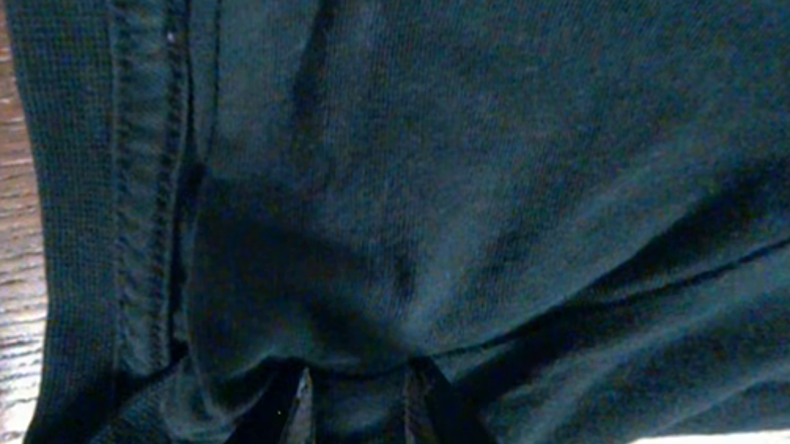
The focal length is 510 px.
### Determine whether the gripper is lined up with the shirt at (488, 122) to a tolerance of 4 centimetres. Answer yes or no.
No.

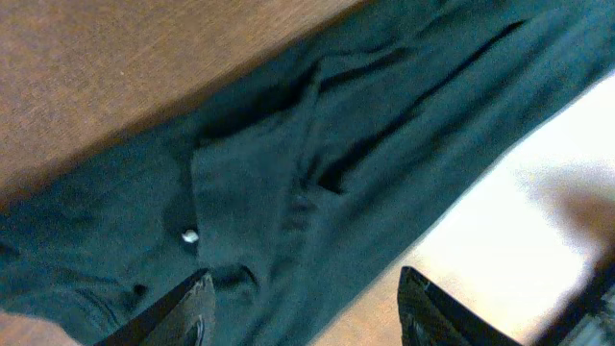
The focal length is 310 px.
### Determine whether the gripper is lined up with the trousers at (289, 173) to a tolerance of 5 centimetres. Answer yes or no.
Yes.

